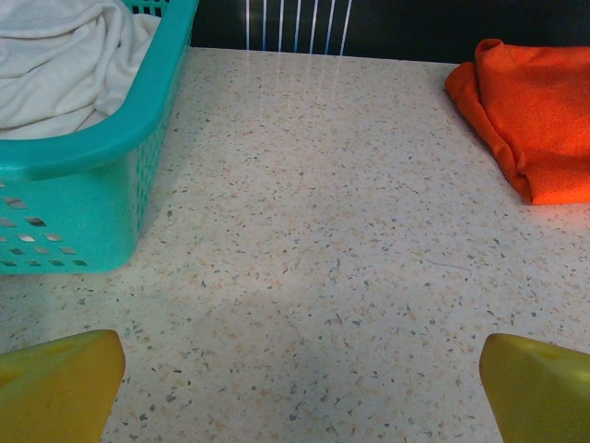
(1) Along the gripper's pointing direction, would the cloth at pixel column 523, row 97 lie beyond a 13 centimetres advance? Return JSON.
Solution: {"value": true}
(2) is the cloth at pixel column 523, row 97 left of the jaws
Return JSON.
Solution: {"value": false}
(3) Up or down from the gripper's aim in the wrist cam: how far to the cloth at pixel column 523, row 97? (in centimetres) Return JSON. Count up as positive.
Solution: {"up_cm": 3.1}
